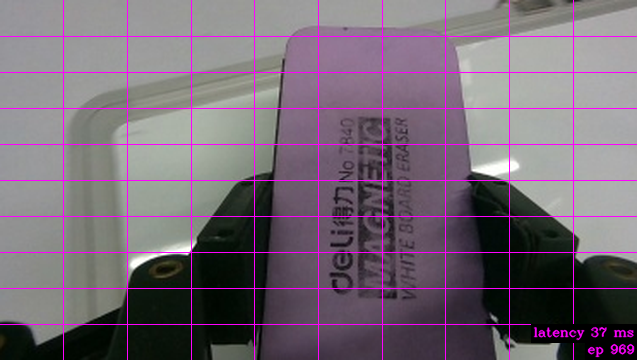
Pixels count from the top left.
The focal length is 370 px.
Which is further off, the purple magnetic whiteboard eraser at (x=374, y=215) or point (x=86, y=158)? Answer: Point (x=86, y=158)
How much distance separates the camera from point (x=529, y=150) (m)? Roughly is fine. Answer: 0.15 m
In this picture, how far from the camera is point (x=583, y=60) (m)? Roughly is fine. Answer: 0.17 m
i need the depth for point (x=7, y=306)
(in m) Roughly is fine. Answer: 0.14 m
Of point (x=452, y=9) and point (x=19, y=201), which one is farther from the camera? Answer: Point (x=452, y=9)
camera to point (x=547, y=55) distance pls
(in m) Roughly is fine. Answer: 0.17 m
